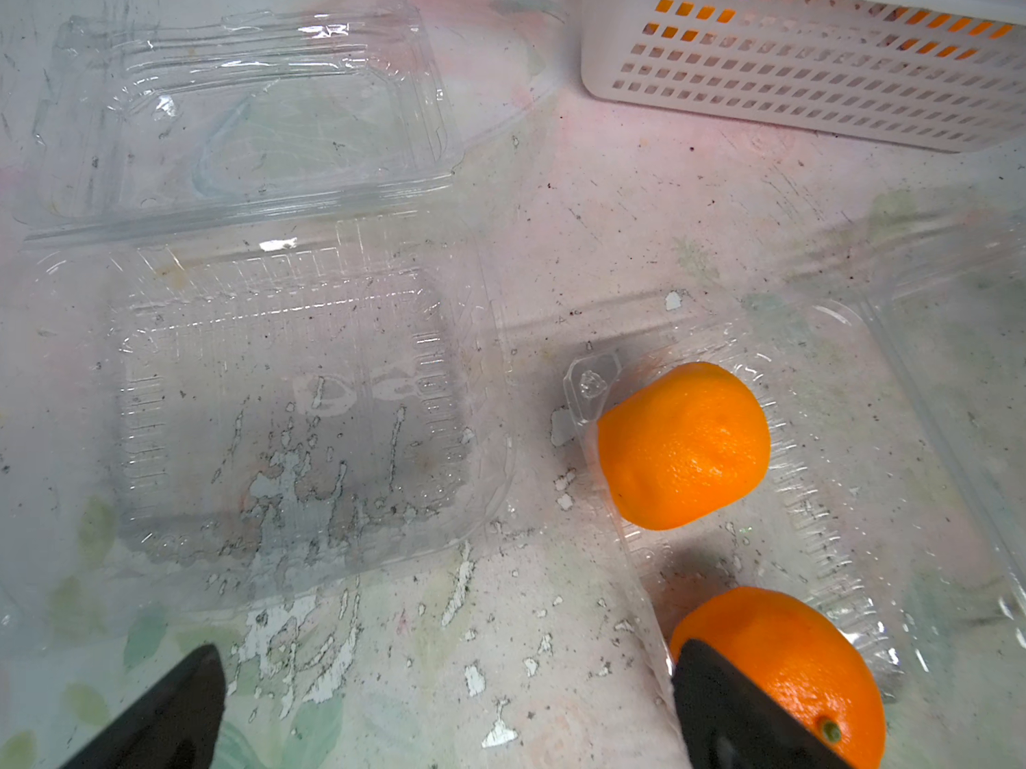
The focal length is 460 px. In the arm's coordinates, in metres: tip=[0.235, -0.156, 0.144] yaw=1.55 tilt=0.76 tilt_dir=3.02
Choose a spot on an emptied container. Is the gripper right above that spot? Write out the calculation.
Emptied container: pixel (247, 422)
Going straight down, the gripper lands at: (423, 579)
Gap right in the picture ~ -0.092 m
Gap up in the picture ~ 0.072 m
Picture right, in the arm's axes = (cos(yaw), sin(yaw)) = (cos(1.55), sin(1.55)) = (0.021, 1.000)
Picture up, in the arm's axes = (-sin(yaw), cos(yaw)) = (-1.000, 0.021)
Move = gap right * picture right + gap up * picture up = -0.092 * (0.021, 1.000) + 0.072 * (-1.000, 0.021) = (-0.074, -0.090) m
Goal = tip + move = (0.235, -0.156) + (-0.074, -0.090) = (0.161, -0.246) m
Distance to move = sqrt((-0.074)**2 + (-0.090)**2) = 0.117 m
Lined up (within 0.02 m)? 0.117 >= 0.02, so no
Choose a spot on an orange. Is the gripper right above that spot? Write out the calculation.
Orange: pixel (777, 639)
Going straight down, the gripper lands at: (423, 579)
Gap right in the picture ~ 0.138 m
Gap up in the picture ~ -0.018 m
Picture right, in the arm's axes = (cos(yaw), sin(yaw)) = (cos(1.55), sin(1.55)) = (0.021, 1.000)
Picture up, in the arm's axes = (-sin(yaw), cos(yaw)) = (-1.000, 0.021)
Move = gap right * picture right + gap up * picture up = 0.138 * (0.021, 1.000) + (-0.018) * (-1.000, 0.021) = (0.021, 0.138) m
Goal = tip + move = (0.235, -0.156) + (0.021, 0.138) = (0.256, -0.018) m
Distance to move = sqrt(0.021**2 + 0.138**2) = 0.140 m
Lined up (within 0.02 m)? 0.140 >= 0.02, so no
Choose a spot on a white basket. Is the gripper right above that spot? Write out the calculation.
White basket: pixel (718, 31)
Going straight down, the gripper lands at: (423, 579)
Gap right in the picture ~ 0.149 m
Gap up in the picture ~ 0.256 m
Picture right, in the arm's axes = (cos(yaw), sin(yaw)) = (cos(1.55), sin(1.55)) = (0.021, 1.000)
Picture up, in the arm's axes = (-sin(yaw), cos(yaw)) = (-1.000, 0.021)
Move = gap right * picture right + gap up * picture up = 0.149 * (0.021, 1.000) + 0.256 * (-1.000, 0.021) = (-0.253, 0.154) m
Goal = tip + move = (0.235, -0.156) + (-0.253, 0.154) = (-0.018, -0.002) m
Distance to move = sqrt((-0.253)**2 + 0.154**2) = 0.296 m
Lined up (within 0.02 m)? 0.296 >= 0.02, so no
